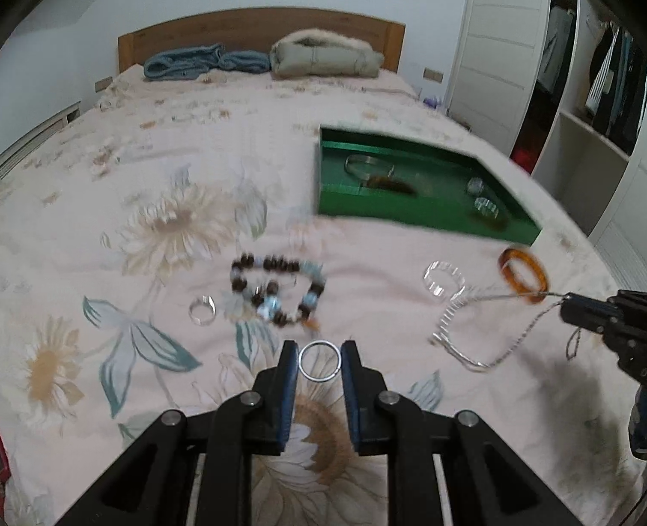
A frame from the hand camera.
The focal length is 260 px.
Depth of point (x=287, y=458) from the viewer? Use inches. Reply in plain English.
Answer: The distance between the lens and point (x=287, y=458) is 4.2 in.
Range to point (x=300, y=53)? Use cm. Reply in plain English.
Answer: From where the picture was taken, point (x=300, y=53) is about 92.0 cm away.
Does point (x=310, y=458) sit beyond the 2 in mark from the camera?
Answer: Yes
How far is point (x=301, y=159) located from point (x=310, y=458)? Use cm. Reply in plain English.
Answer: The estimated distance from point (x=310, y=458) to point (x=301, y=159) is 33.4 cm.
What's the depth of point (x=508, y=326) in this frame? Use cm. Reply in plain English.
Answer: The depth of point (x=508, y=326) is 18.7 cm.
